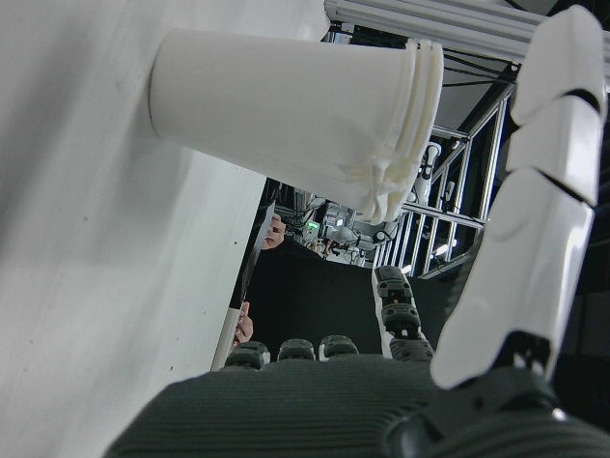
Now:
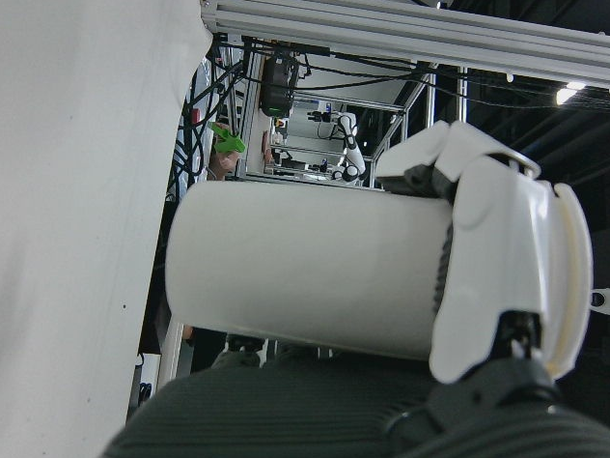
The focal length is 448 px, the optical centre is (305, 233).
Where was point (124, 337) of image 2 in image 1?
[230, 273]
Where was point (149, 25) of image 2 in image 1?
out of view
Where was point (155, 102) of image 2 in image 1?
hidden
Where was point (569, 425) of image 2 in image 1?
on the gripper
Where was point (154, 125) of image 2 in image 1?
hidden
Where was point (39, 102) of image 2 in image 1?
[236, 32]
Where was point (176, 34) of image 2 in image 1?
[305, 14]
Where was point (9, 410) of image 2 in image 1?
[173, 284]
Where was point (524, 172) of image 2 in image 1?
on the gripper
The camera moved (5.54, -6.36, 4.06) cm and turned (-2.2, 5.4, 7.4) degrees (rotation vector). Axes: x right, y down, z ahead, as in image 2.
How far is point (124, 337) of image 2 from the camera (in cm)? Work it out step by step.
In image 1: (230, 273)
Lens distortion: small
Corrected for the turn = (230, 273) rotated by (2.2, -5.4, -7.4) degrees = (191, 269)
Shift in y = 269 − 337 = -68 px
Pixels from centre = 269 − 233 = 36 px
Depth = (focal length × move down − pixels from centre × move ahead) ÷ shift = (448 × (-6.36) − 36 × 4.06) ÷ (-68) = (-2849.28 − 146.16) ÷ (-68) = -2995.44 ÷ (-68) = 44.1 cm
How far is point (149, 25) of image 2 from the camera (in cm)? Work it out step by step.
In image 1: out of view, so can't triangulate
Depth by eye ≈ 40.2 cm
